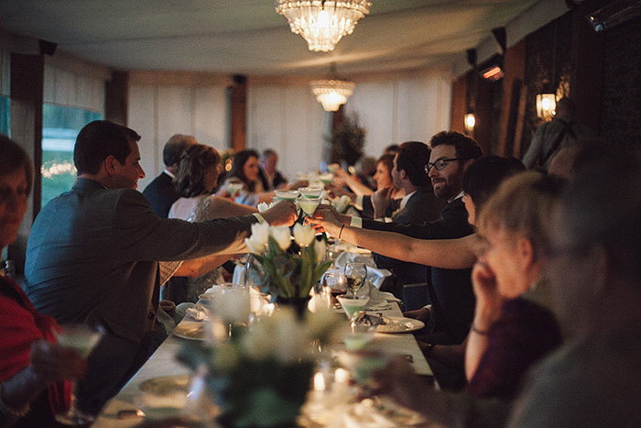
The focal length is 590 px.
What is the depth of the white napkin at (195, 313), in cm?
258.8
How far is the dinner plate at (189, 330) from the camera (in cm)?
230.2
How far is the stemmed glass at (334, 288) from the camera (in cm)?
266.0
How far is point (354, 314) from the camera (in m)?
2.178
